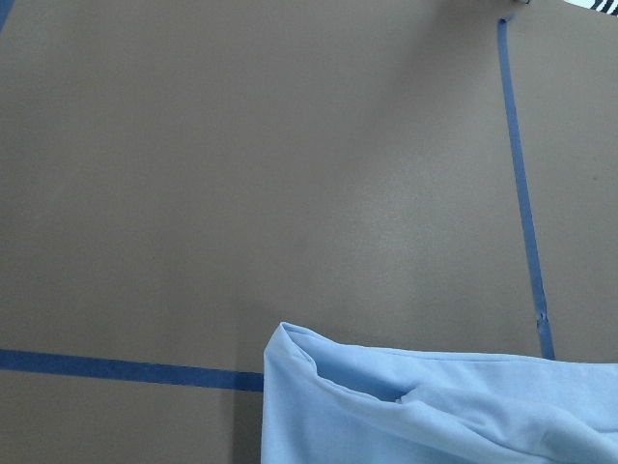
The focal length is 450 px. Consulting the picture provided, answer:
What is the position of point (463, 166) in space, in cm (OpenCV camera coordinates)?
(12.0, -5.3, 35.0)

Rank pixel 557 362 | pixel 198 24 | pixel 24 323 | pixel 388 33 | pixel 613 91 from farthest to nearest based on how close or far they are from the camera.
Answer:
1. pixel 613 91
2. pixel 388 33
3. pixel 198 24
4. pixel 557 362
5. pixel 24 323

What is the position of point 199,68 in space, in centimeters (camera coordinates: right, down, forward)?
(-8.1, -12.2, 33.0)

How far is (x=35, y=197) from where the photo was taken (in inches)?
10.57

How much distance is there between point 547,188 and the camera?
36.2cm

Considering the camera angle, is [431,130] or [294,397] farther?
[431,130]

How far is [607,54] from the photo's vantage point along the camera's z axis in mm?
446

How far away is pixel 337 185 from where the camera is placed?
31.8 cm

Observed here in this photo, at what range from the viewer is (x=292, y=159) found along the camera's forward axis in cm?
31.8

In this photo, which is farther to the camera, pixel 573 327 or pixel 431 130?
pixel 431 130

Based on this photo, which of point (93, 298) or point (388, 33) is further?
point (388, 33)

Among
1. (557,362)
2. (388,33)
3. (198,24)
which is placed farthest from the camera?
(388,33)

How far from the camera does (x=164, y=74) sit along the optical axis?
0.32 m

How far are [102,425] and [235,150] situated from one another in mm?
185

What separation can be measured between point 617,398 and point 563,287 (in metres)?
0.08

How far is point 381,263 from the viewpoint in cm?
30.2

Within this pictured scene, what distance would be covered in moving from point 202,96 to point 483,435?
11.30 inches

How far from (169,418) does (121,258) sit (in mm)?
95

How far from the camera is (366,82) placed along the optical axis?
361mm

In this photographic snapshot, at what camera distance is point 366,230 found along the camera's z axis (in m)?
0.31

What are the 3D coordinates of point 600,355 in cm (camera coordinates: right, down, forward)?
(20.4, 8.5, 31.5)

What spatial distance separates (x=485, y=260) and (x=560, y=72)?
225 millimetres

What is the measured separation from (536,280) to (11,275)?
1.114 ft
